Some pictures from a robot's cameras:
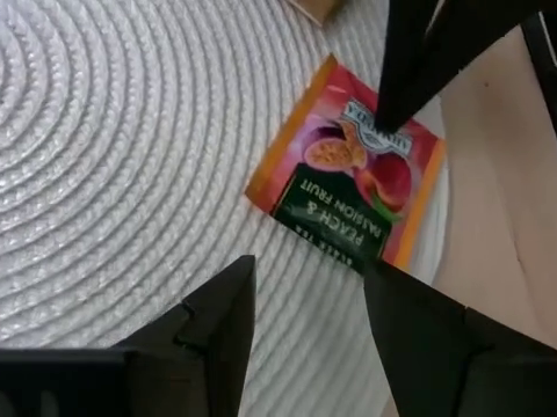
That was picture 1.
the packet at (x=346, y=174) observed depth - 15 centimetres
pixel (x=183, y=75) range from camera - 14 centimetres
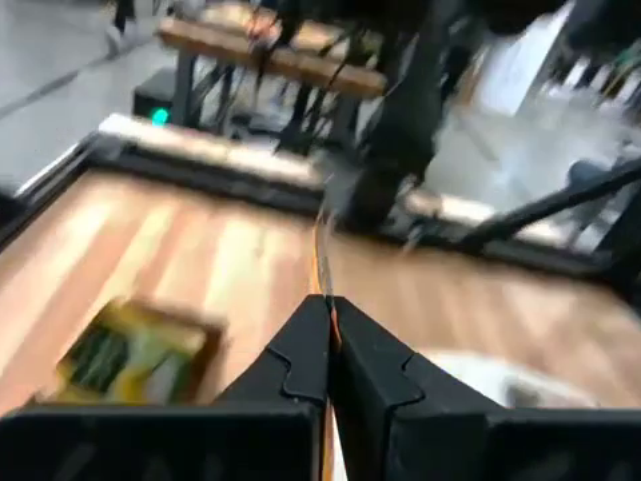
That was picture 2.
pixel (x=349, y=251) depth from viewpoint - 53 centimetres
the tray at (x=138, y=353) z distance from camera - 26 centimetres
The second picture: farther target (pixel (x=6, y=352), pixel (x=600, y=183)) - Pixel (x=600, y=183)
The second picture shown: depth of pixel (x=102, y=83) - 322 centimetres
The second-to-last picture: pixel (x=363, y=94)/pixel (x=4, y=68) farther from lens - Pixel (x=363, y=94)
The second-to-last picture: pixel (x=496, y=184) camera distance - 18 centimetres
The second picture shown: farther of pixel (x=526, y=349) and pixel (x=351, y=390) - Pixel (x=526, y=349)
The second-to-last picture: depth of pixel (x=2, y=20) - 13 centimetres
